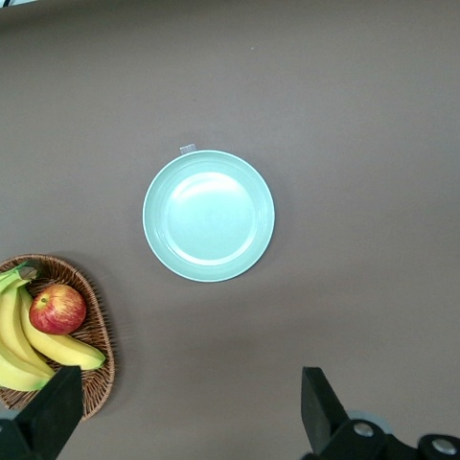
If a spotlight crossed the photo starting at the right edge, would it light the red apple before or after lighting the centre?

after

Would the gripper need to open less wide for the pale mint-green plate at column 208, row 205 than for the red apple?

no

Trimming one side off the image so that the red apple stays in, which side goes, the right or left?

right

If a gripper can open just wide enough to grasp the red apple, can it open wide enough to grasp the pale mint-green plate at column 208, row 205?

no

